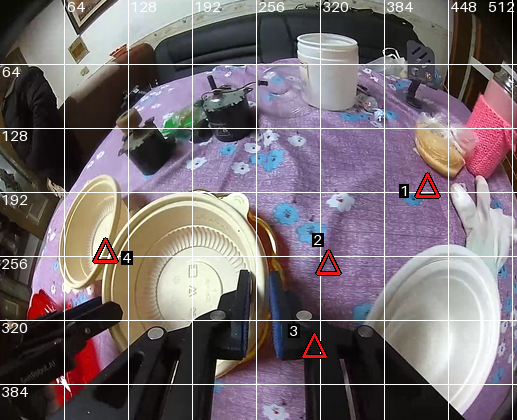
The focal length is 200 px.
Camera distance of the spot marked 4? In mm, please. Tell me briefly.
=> Depth: 146 mm.
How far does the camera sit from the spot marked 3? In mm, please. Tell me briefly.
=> The camera is 57 mm from the spot marked 3.
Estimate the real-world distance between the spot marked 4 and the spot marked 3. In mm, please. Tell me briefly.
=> Straight line: 187 mm.
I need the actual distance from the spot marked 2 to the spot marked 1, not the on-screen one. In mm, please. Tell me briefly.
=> Approximately 155 mm.
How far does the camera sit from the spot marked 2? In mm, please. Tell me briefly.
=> It's 151 mm away.
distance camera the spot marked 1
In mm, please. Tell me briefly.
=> Maybe 168 mm.
